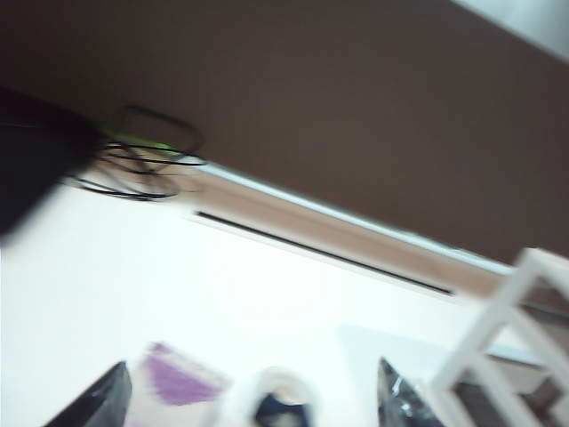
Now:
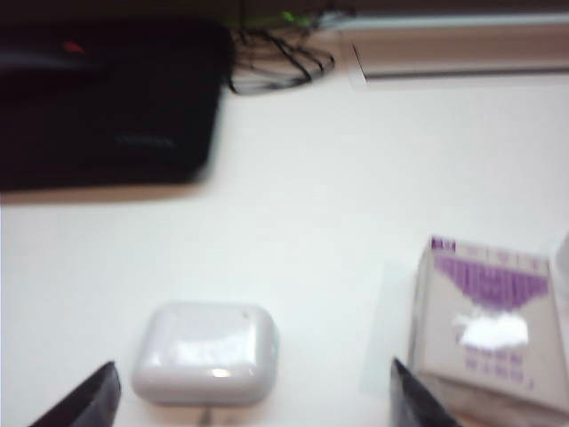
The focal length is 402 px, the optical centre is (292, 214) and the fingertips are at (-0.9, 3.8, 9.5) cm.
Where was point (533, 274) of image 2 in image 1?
[210, 385]
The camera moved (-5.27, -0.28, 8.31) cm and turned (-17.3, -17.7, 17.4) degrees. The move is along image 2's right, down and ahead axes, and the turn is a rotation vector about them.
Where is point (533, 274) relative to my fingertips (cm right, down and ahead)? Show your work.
Same point in image 1: (210, 385)
Lens distortion: small
Corrected for the turn = (210, 385) rotated by (17.3, 17.7, -17.4) degrees = (369, 252)
Parallax in x = 369 − 533 = -164 px
Pixels from centre = 369 − 292 = 77 px
Depth = (focal length × move right − pixels from centre × move ahead) / parallax = (402 × (-5.27) − 77 × 8.31) / (-164) = (-2118.54 − 639.87) / (-164) = -2758.41 / (-164) = 16.8 cm
Right of the camera = (x − centre x) × depth / focal length = (533 − 292) × 16.8 / 402 = 10.1 cm
Down from the camera = (y − centre y) × depth / focal length = (274 − 214) × 16.8 / 402 = 2.5 cm
Offset = (right, down, depth) − fingertips = (10.1, 2.5, 16.8) − (-0.9, 3.8, 9.5) = (11.0, -1.3, 7.3) cm
If I closed now, would that point be between the fingertips? no
